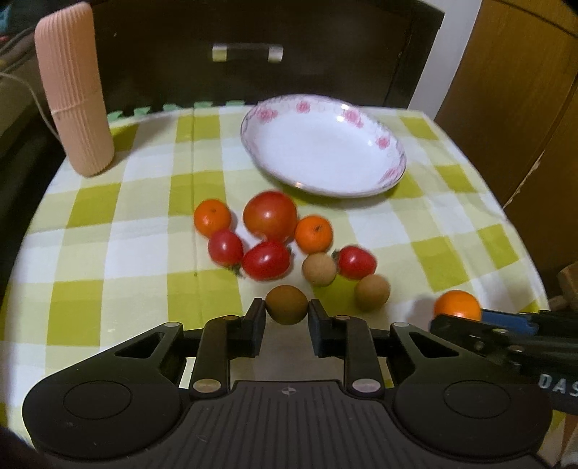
In the wrist camera's frame, what's the left/right, up/down and forward/back translation from the white floral plate at column 322, row 145 to the big tomato at column 270, row 215? Measure in mm. No need to be exact. Use signs: + is right and up and forward. Answer in JSON. Answer: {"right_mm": -53, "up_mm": -95, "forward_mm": -103}
In this gripper camera view, is the big tomato at column 270, row 215 narrow enough to fit between fingers that open to 20 mm? Answer in JSON. Answer: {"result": false}
